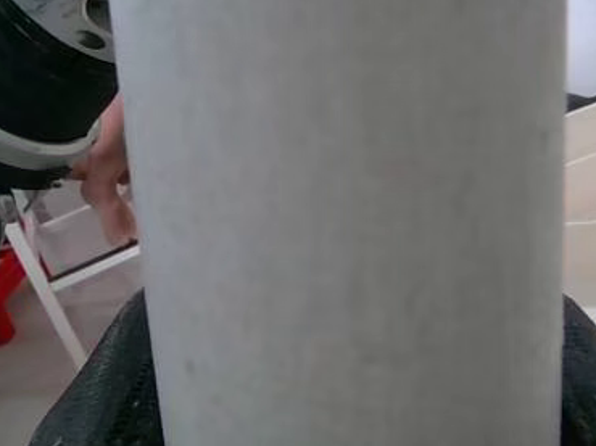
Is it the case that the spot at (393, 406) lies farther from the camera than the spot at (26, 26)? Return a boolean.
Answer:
false
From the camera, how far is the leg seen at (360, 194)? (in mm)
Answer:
55 millimetres
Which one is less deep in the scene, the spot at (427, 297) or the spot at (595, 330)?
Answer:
the spot at (427, 297)
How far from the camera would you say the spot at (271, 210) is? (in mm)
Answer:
56 millimetres
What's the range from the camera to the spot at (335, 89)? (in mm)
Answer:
54 millimetres
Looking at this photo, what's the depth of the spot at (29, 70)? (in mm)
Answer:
210 millimetres
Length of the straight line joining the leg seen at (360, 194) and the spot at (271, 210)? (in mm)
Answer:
8 millimetres
